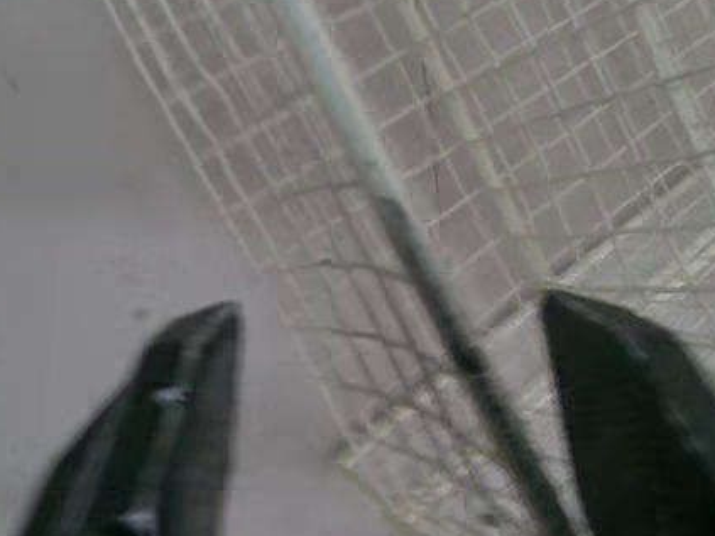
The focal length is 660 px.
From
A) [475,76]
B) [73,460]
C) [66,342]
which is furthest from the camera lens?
[475,76]

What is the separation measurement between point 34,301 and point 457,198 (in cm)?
12.9

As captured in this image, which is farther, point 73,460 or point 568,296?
point 568,296

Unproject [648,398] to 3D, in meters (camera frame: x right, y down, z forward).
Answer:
(0.031, 0.014, 0.073)

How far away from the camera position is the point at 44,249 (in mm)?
158

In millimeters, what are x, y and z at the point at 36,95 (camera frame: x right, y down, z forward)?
(-79, -42, 158)

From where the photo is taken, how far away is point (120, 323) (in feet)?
0.546

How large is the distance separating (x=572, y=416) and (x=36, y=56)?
14.6 cm

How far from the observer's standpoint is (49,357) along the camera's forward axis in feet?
0.518

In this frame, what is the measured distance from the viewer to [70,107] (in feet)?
0.530

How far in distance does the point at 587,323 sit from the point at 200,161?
11.9 cm

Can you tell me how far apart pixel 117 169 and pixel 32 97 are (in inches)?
1.03

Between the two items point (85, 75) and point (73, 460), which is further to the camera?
point (85, 75)

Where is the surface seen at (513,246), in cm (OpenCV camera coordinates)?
(5.2, -0.8, 22.7)

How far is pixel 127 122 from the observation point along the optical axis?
0.168 meters

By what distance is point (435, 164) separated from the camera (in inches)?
8.43

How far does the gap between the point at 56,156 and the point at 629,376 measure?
0.139 meters

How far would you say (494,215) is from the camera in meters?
0.224

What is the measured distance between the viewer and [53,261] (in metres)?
0.159

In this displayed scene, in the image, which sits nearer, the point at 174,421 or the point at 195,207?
the point at 174,421

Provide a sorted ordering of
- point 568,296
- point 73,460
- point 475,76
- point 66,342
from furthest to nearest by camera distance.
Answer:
1. point 475,76
2. point 66,342
3. point 568,296
4. point 73,460

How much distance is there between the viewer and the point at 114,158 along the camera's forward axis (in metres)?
0.166
